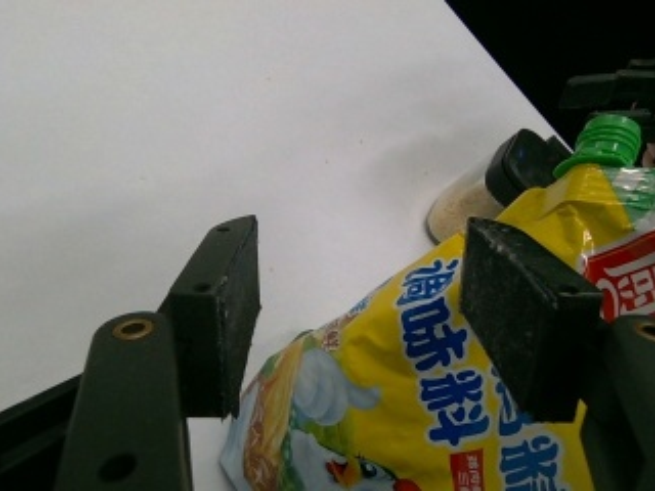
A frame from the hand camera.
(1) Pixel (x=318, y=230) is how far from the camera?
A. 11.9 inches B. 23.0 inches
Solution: A
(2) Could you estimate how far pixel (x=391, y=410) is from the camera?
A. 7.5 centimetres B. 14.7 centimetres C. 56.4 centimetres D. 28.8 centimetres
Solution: B
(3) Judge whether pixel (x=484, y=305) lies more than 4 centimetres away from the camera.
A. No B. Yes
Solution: B
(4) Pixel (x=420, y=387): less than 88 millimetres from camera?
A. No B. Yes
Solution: A
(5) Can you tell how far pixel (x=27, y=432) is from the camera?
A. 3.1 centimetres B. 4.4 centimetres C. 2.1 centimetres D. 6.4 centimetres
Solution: D
